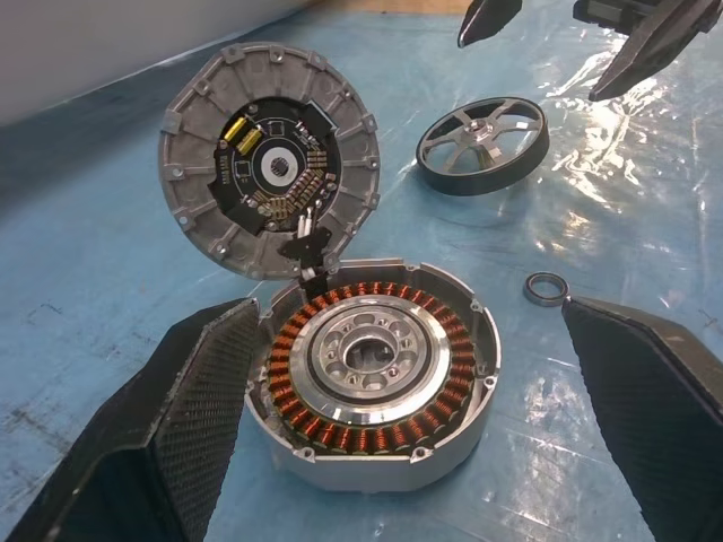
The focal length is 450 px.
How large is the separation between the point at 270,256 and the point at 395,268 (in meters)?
0.051

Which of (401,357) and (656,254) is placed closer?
(401,357)

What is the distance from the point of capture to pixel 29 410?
8.32 inches

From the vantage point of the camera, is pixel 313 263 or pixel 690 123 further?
pixel 690 123

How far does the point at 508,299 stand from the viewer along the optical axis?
0.718 feet

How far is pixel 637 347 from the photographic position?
0.076 metres

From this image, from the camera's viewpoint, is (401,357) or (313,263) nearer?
(401,357)

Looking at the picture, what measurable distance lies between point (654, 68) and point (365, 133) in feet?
0.419

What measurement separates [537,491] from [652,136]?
270mm

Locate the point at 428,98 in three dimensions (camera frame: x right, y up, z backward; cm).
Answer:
(6.0, 16.0, -40.5)

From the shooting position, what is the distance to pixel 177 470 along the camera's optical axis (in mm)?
64

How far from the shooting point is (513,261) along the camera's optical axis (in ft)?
0.777

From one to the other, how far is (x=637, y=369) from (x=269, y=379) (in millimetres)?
120

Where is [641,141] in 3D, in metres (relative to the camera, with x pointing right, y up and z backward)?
(0.191, 0.092, -0.305)

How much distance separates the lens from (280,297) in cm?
18.5

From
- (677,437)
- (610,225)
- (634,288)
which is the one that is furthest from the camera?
(610,225)

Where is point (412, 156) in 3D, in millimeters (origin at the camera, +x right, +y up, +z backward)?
(37, 88, -333)

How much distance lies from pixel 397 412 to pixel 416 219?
15.3cm

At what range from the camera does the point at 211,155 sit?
0.532 ft

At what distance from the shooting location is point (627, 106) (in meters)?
0.343

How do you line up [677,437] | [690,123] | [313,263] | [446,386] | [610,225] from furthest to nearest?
[690,123], [610,225], [313,263], [446,386], [677,437]

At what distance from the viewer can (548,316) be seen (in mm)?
208

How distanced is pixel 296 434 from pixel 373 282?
0.067 m
